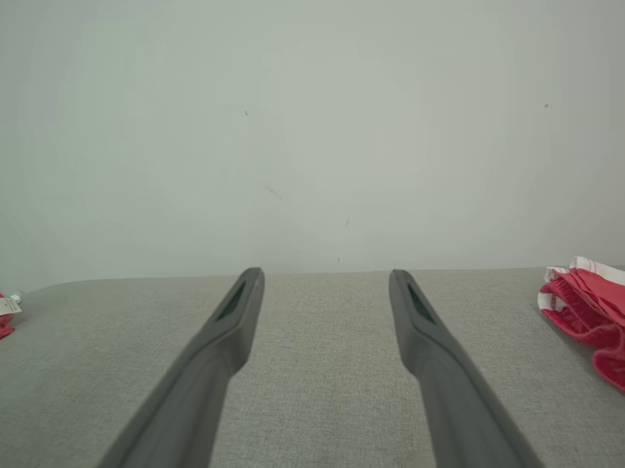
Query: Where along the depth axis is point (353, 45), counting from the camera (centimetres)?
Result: The depth is 56.3 cm.
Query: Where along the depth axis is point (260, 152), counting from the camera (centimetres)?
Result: The depth is 66.9 cm.
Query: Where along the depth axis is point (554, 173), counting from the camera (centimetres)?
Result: The depth is 56.5 cm.
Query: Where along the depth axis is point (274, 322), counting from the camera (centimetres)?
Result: The depth is 34.3 cm.
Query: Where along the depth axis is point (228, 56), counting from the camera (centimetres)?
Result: The depth is 61.6 cm.
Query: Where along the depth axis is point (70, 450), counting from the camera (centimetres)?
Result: The depth is 23.0 cm.
